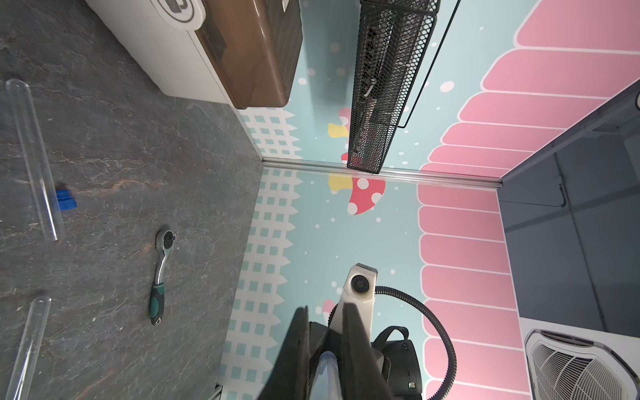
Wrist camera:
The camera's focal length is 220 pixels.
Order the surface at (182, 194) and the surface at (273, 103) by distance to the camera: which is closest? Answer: It's the surface at (273, 103).
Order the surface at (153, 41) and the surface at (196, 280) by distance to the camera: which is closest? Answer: It's the surface at (153, 41).
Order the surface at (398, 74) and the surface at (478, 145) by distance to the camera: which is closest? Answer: It's the surface at (398, 74).
